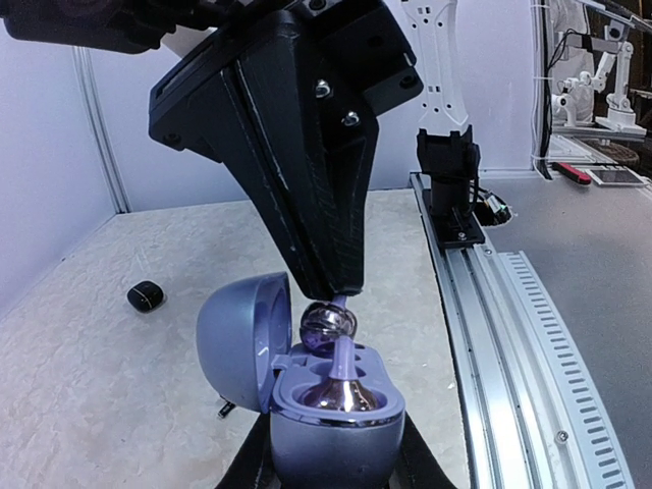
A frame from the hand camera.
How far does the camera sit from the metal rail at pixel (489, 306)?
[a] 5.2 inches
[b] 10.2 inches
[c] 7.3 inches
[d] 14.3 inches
[d] 14.3 inches
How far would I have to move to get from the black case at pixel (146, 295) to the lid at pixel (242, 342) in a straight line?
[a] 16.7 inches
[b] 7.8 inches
[a] 16.7 inches
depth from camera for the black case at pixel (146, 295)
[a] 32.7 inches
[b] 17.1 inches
[b] 17.1 inches
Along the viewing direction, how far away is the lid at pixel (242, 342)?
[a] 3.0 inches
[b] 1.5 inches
[a] 3.0 inches
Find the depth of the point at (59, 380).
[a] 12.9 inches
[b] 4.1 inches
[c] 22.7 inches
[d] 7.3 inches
[a] 12.9 inches
